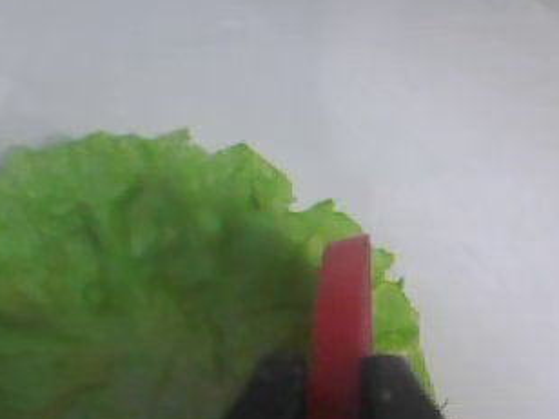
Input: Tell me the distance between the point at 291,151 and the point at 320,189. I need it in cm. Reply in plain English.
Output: About 1.1 cm.
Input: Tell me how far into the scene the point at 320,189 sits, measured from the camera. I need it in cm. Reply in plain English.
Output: Roughly 20.4 cm from the viewpoint.
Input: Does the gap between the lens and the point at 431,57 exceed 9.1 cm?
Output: Yep.
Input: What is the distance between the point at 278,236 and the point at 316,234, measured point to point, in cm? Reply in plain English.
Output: Estimated: 0.8 cm.
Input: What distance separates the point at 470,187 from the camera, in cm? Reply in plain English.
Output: Looks like 20.9 cm.
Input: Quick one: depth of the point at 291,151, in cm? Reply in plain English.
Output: Approximately 20.3 cm.
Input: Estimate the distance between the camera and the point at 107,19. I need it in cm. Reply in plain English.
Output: I'd say 19.7 cm.
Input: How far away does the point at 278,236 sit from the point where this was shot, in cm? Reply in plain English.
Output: Depth: 18.8 cm.
